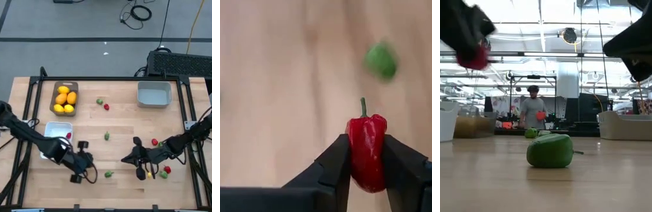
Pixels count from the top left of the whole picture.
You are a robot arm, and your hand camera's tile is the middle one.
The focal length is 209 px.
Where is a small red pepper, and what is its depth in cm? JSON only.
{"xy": [367, 151], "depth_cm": 9.4}
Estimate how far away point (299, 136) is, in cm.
20.8
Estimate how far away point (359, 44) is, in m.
0.228
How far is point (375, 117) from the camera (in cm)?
10.2
